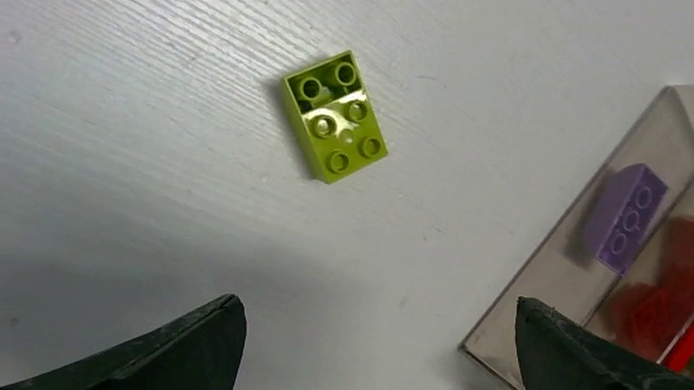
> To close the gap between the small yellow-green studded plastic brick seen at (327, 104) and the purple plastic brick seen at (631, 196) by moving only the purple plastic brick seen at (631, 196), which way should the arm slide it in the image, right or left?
left
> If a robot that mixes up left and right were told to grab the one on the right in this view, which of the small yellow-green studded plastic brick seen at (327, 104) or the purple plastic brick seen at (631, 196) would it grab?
the small yellow-green studded plastic brick
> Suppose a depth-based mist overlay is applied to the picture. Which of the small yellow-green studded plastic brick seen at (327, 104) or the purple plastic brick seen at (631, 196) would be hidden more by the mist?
the purple plastic brick
